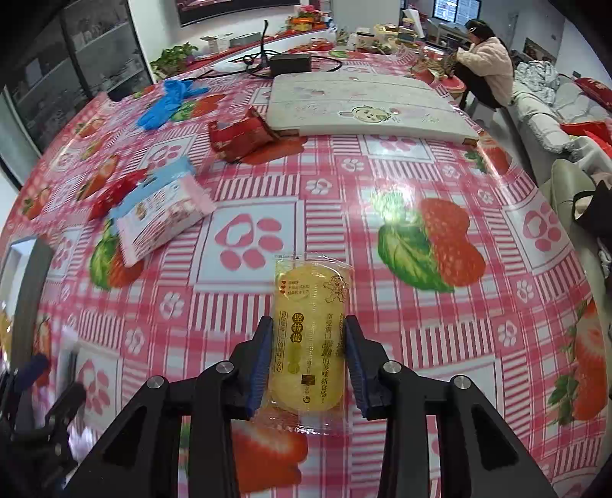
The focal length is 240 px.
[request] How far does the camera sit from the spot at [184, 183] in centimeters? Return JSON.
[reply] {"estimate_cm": 16.2}
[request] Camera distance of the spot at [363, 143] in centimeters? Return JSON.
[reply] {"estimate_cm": 19.8}
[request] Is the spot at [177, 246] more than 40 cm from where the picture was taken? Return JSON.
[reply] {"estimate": false}
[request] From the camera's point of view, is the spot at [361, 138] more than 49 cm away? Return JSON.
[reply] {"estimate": false}
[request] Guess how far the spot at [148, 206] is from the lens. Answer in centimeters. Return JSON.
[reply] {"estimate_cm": 14.9}
